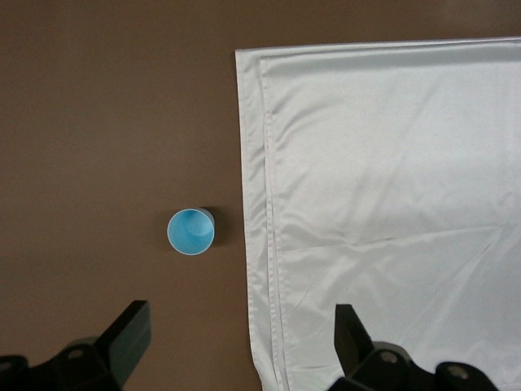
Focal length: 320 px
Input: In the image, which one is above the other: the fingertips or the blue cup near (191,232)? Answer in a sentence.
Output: In the image, the blue cup near (191,232) is above the fingertips.
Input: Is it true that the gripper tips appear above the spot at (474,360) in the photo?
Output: Yes.
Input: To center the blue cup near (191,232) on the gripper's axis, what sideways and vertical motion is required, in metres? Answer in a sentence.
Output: The in-plane displacement from the gripper axis to the blue cup near (191,232) amounts to 0.123 m to the left and 0.037 m down.
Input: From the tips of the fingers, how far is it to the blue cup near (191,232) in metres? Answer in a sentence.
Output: Right now, the blue cup near (191,232) is 0.442 m from the gripper tips.
